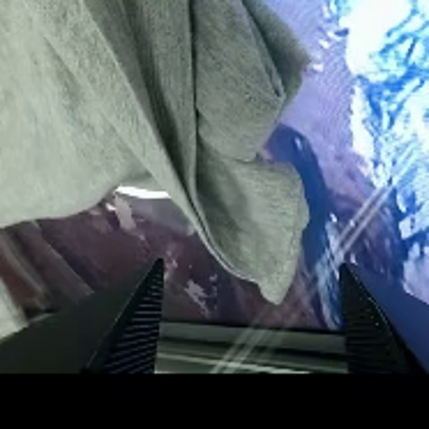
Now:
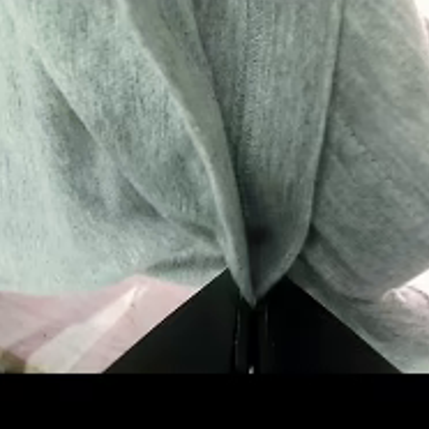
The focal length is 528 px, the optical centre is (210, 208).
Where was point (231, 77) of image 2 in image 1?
[144, 38]
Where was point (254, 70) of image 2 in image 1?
[154, 32]
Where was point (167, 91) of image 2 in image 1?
[110, 50]
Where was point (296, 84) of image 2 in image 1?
[175, 38]
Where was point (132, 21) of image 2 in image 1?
[87, 13]
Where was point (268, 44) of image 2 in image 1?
[158, 18]
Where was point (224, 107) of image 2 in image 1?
[142, 56]
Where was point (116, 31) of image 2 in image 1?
[82, 18]
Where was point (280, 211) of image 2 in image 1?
[179, 114]
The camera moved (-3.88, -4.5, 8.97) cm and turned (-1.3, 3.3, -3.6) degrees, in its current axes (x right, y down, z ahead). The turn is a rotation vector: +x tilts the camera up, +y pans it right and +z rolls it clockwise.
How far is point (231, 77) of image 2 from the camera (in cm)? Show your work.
Match in image 1: (144, 38)
Lens distortion: small
Without the rotation = (144, 38) rotated by (1.3, -3.3, 3.6) degrees = (124, 18)
Parallax in x = 124 - 231 = -107 px
Pixels from centre = 124 - 210 = -86 px
Depth = (focal length × move right - pixels from centre × move ahead) / parallax = (528 × (-3.88) - (-86) × 8.97) / (-107) = (-2048.64 - (-771.42)) / (-107) = -1277.22 / (-107) = 11.9 cm
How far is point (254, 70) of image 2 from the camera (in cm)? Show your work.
Match in image 1: (154, 32)
Lens distortion: small
Without the rotation = (154, 32) rotated by (1.3, -3.3, 3.6) degrees = (134, 13)
Parallax in x = 134 - 254 = -120 px
Pixels from centre = 134 - 210 = -76 px
Depth = (focal length × move right - pixels from centre × move ahead) / parallax = (528 × (-3.88) - (-76) × 8.97) / (-120) = (-2048.64 - (-681.72)) / (-120) = -1366.92 / (-120) = 11.4 cm
